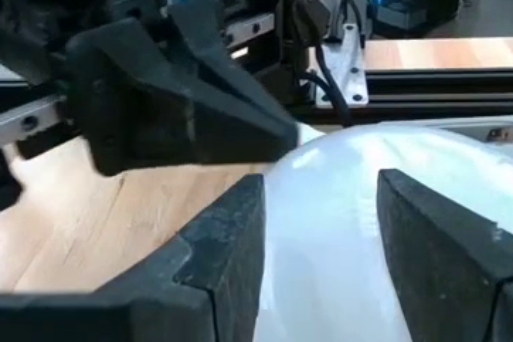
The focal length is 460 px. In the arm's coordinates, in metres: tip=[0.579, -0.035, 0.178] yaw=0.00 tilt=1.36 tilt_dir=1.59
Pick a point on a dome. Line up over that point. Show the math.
Dome: pixel (326, 229)
Going straight down, the gripper lands at: (325, 262)
Gap right in the picture ≈ 0.002 m
Gap up in the picture ≈ 0.008 m
Picture right, in the arm's axes = (cos(yaw), sin(yaw)) = (cos(0.00), sin(0.00)) = (1.000, 0.000)
Picture up, in the arm's axes = (-sin(yaw), cos(yaw)) = (0.000, 1.000)
Move = gap right · picture right + gap up · picture up = 0.002 · (1.000, 0.000) + 0.008 · (0.000, 1.000) = (0.002, 0.008) m
New position = tip + move = (0.579, -0.035) + (0.002, 0.008) = (0.581, -0.027) m
Distance to move = √(0.002² + 0.008²) = 0.008 m
Already lined up (within 0.02 m)? 0.008 < 0.02, so yes
